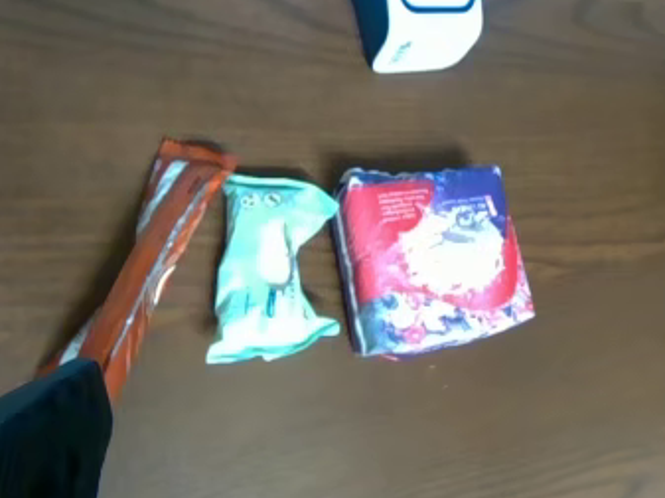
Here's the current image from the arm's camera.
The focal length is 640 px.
Is the strip of image to the left of the bar wrapper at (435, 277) narrower than the strip to its right?
Answer:
no
The arm nudges the packet at (281, 208) directly toward the bar wrapper. In which image direction does the packet at (281, 208) move, left or right?
Answer:
right
